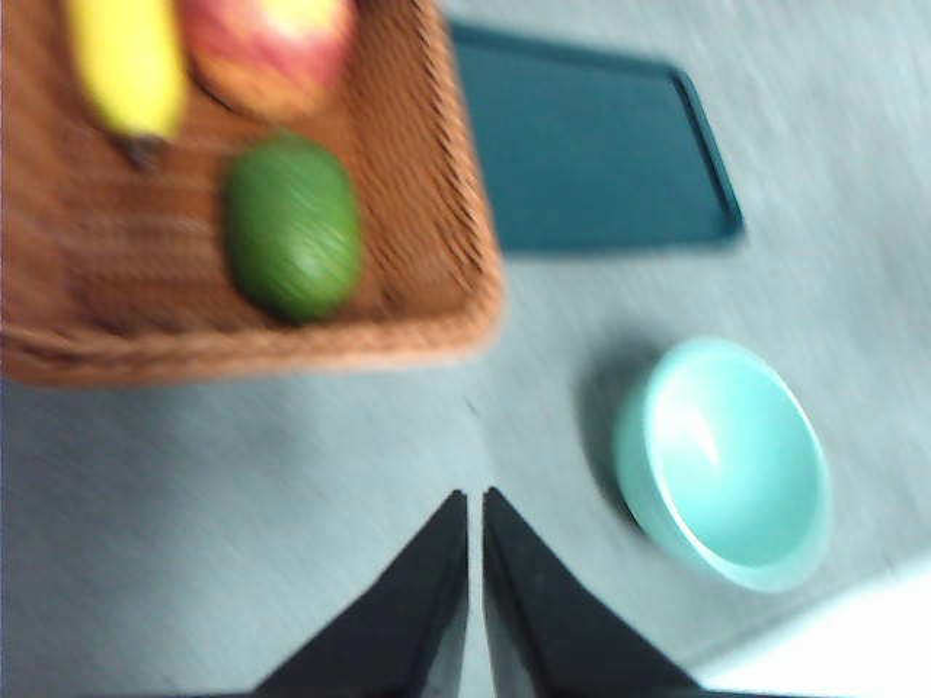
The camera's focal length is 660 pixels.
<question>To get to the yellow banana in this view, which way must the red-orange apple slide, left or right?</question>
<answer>left</answer>
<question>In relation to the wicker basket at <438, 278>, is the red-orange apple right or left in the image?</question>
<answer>left</answer>
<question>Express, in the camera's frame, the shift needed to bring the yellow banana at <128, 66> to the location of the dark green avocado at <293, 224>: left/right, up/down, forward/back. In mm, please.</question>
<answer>right 63, then down 61, then back 1</answer>
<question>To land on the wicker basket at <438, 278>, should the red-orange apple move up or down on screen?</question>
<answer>down</answer>
